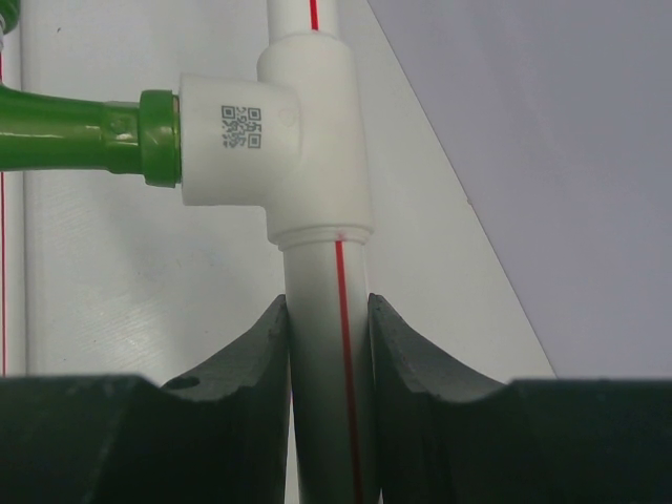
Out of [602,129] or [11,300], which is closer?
[11,300]

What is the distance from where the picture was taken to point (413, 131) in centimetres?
63.8

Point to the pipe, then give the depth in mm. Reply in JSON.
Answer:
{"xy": [328, 348], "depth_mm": 115}

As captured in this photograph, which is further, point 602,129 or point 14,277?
point 602,129

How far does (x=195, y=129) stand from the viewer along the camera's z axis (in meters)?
0.10

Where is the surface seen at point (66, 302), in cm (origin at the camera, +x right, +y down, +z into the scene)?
(-28.1, 4.7, 42.2)

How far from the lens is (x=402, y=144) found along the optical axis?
2.057 ft

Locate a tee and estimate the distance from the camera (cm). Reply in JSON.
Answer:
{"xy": [306, 138], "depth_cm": 11.5}

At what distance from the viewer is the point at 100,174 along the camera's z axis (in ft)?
1.49

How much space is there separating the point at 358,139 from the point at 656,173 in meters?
0.45

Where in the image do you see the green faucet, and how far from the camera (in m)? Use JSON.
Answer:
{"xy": [74, 130], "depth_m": 0.100}

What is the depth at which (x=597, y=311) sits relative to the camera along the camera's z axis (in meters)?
0.56

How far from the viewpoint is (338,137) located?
0.393 feet

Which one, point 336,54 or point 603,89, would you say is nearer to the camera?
point 336,54

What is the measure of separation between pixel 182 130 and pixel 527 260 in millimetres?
611

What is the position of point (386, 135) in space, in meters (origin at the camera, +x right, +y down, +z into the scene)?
(0.075, -0.184, 0.618)

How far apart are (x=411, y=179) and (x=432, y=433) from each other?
1.960 ft

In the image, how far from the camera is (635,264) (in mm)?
485

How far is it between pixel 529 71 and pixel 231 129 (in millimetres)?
502

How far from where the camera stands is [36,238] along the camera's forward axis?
421 mm
